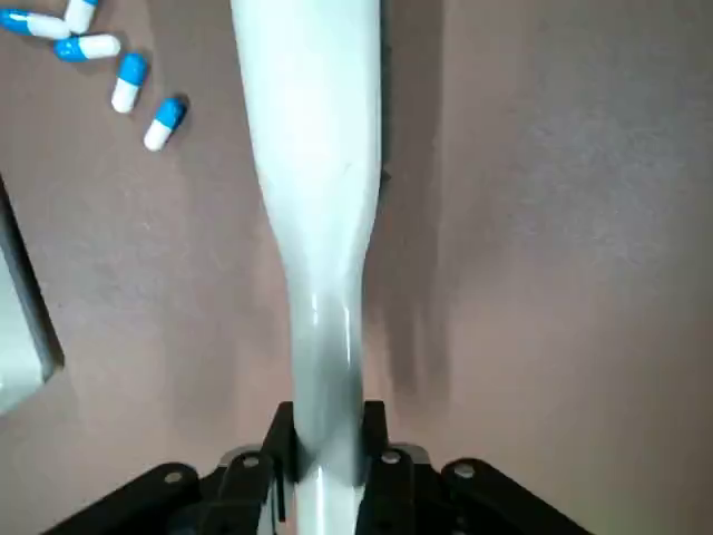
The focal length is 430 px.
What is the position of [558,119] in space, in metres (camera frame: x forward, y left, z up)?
(0.173, -0.081, 0.060)

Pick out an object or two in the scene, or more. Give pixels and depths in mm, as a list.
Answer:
- capsule shells (129,83): 154 mm

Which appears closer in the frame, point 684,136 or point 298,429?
point 298,429

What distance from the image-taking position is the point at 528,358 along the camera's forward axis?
21.6cm

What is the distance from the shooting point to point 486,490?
94 mm

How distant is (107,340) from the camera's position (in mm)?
197

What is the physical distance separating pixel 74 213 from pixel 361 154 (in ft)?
0.430

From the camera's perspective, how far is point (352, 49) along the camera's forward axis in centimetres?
10.9

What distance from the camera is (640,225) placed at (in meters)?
0.192

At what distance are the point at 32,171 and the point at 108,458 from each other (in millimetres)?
148

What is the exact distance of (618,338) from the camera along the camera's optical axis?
0.215 m

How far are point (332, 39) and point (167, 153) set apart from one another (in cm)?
9.3

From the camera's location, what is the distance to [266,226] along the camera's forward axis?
0.182 metres

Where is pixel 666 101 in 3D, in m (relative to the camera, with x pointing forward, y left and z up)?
(0.173, -0.125, 0.068)

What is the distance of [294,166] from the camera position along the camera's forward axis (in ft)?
0.368

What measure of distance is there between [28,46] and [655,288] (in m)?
0.278

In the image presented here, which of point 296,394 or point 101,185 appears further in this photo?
point 101,185

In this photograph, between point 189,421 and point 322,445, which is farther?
point 189,421
